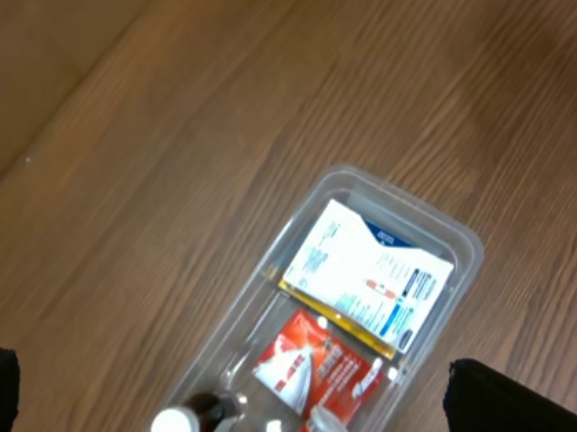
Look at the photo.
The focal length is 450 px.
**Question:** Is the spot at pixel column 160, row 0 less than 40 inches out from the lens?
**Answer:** Yes

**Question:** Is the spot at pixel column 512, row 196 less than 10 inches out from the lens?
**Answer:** No

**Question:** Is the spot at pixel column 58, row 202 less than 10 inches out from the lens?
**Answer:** No

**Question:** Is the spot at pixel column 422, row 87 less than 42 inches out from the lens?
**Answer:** Yes

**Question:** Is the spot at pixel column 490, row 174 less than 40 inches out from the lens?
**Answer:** Yes

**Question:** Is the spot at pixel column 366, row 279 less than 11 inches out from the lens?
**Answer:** No

